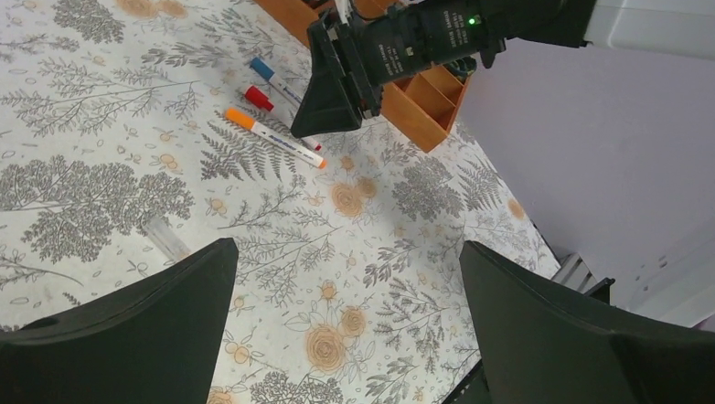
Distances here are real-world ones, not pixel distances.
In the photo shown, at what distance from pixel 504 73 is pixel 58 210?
2.344 ft

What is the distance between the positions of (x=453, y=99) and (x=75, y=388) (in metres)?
0.686

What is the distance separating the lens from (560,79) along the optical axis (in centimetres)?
67.9

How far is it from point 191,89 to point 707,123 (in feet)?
2.326

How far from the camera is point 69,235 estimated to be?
28.1cm

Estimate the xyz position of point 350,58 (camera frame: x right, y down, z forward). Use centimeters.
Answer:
(-0.6, -12.3, 33.3)

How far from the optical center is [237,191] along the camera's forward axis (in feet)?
1.245

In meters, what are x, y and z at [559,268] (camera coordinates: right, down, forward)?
(0.347, 0.114, 0.674)

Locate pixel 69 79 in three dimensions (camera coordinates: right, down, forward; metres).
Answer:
(-0.250, -0.106, 0.337)

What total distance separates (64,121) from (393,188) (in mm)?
355

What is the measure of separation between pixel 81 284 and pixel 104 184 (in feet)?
0.273

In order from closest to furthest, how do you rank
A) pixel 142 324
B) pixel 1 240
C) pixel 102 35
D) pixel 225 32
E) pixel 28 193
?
pixel 142 324 → pixel 1 240 → pixel 28 193 → pixel 102 35 → pixel 225 32

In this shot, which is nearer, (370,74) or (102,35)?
(370,74)

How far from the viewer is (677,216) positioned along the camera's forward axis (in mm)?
624

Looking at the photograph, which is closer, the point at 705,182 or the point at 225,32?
the point at 225,32

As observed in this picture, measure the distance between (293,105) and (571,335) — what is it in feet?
1.483

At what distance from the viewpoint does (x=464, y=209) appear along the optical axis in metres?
0.590

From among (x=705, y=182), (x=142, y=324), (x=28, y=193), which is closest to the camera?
(x=142, y=324)

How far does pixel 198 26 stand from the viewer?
46.0cm

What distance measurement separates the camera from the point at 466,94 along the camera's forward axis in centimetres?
79.1

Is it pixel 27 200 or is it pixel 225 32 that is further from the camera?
pixel 225 32

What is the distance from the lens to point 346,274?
0.406 metres

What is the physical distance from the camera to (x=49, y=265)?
265 mm
